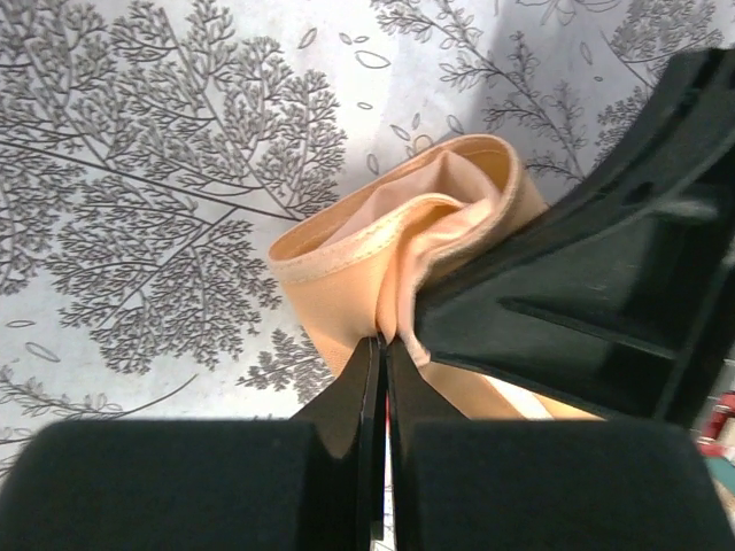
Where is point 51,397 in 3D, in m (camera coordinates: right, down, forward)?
(-0.091, 0.035, 0.144)

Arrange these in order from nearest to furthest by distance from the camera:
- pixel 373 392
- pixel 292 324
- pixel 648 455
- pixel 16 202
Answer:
pixel 648 455 → pixel 373 392 → pixel 16 202 → pixel 292 324

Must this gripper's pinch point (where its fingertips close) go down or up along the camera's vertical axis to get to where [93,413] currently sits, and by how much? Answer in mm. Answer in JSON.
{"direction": "down", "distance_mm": 21}

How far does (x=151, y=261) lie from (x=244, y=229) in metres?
0.028

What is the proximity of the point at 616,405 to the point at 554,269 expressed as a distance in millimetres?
43

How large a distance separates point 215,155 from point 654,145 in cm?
12.2

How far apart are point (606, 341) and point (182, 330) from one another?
12.6cm

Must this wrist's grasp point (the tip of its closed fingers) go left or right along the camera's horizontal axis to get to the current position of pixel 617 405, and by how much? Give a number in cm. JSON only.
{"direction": "right", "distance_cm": 6.5}

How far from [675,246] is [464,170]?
0.062 metres

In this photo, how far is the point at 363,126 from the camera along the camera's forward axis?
0.521 ft

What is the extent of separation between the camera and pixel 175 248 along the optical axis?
0.147m

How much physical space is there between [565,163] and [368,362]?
0.409 ft

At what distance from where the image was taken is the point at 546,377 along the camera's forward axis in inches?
5.55

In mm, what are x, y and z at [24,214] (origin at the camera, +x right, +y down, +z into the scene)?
(-89, -16, 132)

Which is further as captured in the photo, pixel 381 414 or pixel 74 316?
pixel 74 316

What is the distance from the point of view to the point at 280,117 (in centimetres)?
14.9

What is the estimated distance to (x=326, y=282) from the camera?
139 mm

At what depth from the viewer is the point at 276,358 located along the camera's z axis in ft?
0.546

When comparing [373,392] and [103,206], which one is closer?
[373,392]

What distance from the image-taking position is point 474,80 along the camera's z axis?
169 mm

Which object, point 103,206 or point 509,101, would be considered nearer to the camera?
point 103,206

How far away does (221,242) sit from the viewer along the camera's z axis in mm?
152

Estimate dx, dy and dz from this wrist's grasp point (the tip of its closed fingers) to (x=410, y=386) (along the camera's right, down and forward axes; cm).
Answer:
(0.4, 0.2, -4.8)

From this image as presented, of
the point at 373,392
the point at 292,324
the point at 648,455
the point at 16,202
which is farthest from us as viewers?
the point at 292,324

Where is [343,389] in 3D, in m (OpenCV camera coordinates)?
(-0.005, 0.023, 0.100)

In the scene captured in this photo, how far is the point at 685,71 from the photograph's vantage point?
0.130 meters

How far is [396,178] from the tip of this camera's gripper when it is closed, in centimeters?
5.2
